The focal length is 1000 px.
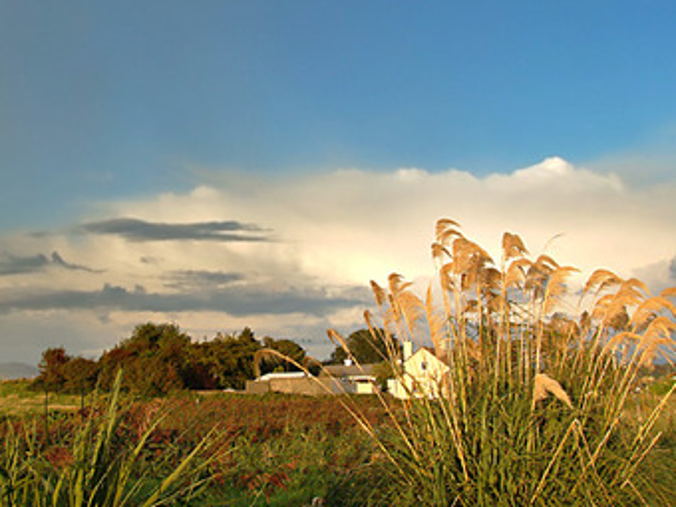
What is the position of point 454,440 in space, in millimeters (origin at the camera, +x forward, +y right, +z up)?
(7447, 861, -1396)

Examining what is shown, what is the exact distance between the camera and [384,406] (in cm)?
800

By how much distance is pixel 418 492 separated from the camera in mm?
7549

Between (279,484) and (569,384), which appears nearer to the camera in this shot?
(569,384)

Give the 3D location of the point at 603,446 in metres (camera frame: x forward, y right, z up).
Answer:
(7.66, 2.02, -1.47)

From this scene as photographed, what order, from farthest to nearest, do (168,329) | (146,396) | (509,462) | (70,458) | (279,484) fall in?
(168,329), (146,396), (279,484), (509,462), (70,458)

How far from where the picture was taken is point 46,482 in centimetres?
515

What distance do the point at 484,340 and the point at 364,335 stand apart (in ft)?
3.43

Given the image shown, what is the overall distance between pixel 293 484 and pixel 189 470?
430 cm

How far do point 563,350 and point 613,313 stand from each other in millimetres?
504

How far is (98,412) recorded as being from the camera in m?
6.92

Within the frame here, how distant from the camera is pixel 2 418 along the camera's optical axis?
581 inches

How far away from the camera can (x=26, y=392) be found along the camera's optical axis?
2875cm

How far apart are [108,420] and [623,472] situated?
4.00m

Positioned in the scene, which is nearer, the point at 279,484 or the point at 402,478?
the point at 402,478

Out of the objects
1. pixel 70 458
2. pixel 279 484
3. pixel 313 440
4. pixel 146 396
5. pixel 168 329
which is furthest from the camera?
pixel 168 329

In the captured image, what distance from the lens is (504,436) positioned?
7.38 metres

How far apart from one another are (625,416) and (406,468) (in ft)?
6.08

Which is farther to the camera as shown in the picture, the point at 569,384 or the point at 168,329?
the point at 168,329

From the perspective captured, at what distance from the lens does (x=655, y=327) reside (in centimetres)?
841

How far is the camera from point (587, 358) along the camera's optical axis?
835 centimetres

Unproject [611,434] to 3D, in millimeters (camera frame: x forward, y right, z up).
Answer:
(7858, 2129, -1420)

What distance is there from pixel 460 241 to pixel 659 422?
310cm
